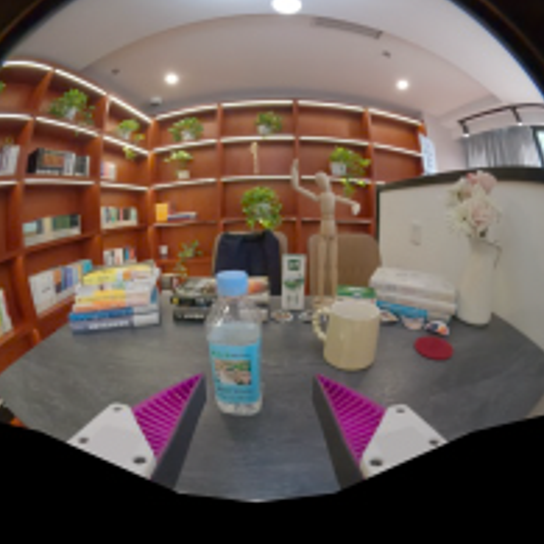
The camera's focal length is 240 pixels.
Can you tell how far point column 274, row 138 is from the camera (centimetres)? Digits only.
216.4
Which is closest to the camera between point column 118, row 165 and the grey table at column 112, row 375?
grey table at column 112, row 375
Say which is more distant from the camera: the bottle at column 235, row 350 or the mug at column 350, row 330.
mug
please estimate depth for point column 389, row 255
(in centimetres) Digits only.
122.2
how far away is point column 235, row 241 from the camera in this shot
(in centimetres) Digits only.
105.4
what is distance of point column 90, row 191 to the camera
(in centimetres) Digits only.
155.2
